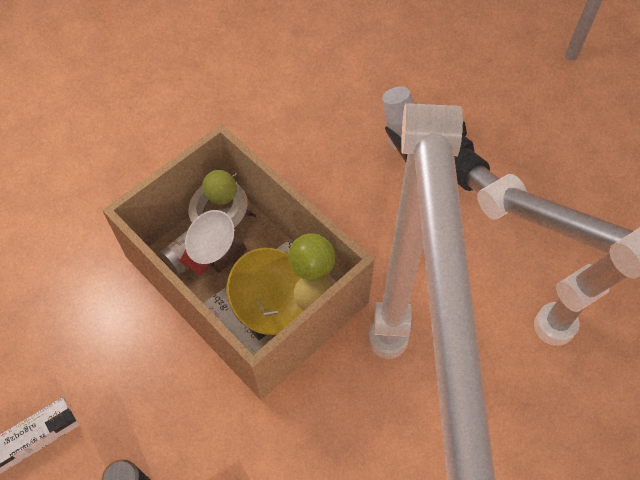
Depth estimate for the bowl seen at [266, 286], please. Answer in feet. Format: JSON
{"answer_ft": 4.2}
Can you tell how far the cylinder seen at [231, 256] is from the camera (feet)? Format: JSON
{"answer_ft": 4.3}
How far off is the spot at [213, 233] from whoever took this picture (feet)? Format: JSON
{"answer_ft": 4.1}
Need depth of the spot at [270, 296] from the camera. Answer in feet. Format: JSON
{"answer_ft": 4.2}
What's the depth to the spot at [402, 72] (feet)? Format: JSON
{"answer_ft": 5.2}
